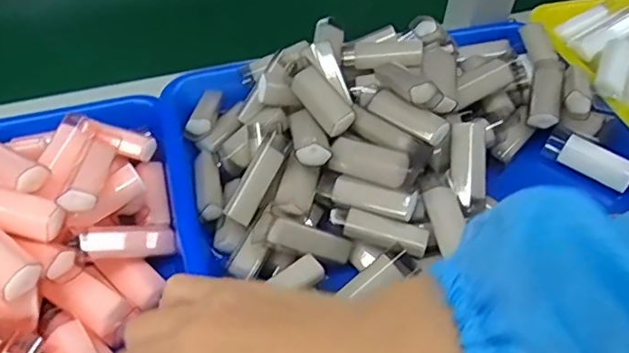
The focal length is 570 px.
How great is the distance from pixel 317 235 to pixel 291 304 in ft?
0.32

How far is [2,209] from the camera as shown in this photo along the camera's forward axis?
31.6 centimetres

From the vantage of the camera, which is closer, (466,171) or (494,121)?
(466,171)

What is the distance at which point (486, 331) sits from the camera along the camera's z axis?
7.88 inches

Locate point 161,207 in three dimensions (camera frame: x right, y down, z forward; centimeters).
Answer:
(-9.8, 2.0, 36.5)

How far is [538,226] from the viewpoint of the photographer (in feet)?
0.69

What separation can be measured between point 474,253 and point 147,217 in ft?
0.71

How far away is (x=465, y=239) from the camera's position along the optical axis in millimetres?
238

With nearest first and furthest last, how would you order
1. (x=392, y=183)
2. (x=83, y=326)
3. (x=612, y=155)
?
(x=83, y=326) < (x=392, y=183) < (x=612, y=155)

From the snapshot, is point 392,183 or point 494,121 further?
point 494,121

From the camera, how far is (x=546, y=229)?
0.21m

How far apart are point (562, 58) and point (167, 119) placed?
12.32 inches

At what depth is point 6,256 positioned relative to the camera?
29.3cm

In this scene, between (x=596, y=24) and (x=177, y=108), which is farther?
(x=596, y=24)

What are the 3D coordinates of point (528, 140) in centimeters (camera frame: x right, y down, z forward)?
(15.6, -2.6, 41.7)

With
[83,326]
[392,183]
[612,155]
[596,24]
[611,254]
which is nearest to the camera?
[611,254]

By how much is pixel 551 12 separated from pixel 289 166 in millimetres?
304

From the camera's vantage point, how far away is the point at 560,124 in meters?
0.41

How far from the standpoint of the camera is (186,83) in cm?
42.6

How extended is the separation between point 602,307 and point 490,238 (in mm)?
43

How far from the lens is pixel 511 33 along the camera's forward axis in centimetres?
47.2

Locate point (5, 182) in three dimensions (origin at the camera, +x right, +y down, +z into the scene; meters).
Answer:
(-0.182, 0.003, 0.334)

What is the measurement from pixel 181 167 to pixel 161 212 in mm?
34
